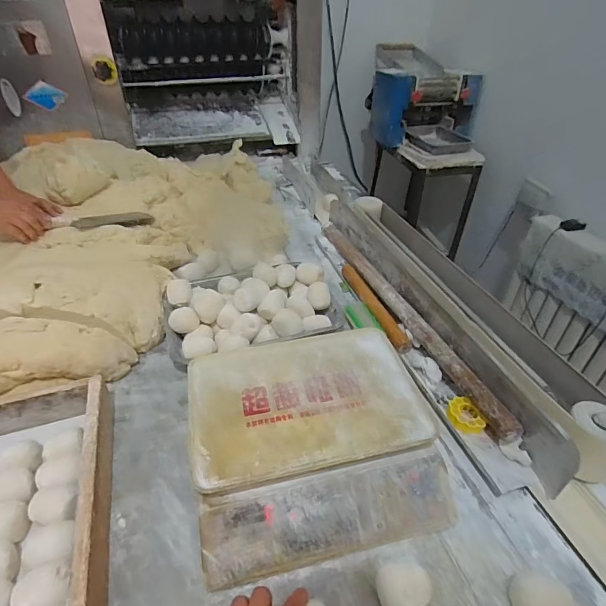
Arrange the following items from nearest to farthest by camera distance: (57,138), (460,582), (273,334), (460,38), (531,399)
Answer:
(460,582) < (531,399) < (273,334) < (57,138) < (460,38)

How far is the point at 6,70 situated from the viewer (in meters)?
1.286

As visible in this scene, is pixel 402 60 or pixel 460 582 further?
pixel 402 60

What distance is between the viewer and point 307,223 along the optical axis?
1.267 meters

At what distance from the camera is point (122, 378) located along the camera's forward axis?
0.739 meters

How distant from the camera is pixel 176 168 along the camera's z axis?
129.2 cm

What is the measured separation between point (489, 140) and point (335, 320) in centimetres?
132.2

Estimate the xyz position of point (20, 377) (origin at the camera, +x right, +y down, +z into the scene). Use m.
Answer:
(-0.457, 0.120, 0.646)

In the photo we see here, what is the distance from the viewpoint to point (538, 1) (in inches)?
52.94

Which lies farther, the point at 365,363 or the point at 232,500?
the point at 365,363

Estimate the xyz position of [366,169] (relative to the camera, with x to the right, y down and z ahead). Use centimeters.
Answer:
(36.5, -76.8, 230.3)

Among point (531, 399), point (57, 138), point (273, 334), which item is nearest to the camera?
point (531, 399)

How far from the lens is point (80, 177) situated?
3.554 ft

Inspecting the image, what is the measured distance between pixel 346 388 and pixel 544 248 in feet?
3.845

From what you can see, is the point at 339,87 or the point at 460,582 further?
the point at 339,87

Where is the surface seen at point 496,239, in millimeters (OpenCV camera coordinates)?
(855, -282, 1766)

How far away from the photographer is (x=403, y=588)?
45.1 cm

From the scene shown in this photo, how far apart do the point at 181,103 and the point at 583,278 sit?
166.3cm

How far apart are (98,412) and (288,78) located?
1.602m

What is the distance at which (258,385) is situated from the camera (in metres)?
0.610

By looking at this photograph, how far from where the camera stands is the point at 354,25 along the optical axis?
1.895 m

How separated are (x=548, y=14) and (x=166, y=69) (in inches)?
54.04

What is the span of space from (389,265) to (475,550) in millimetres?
588
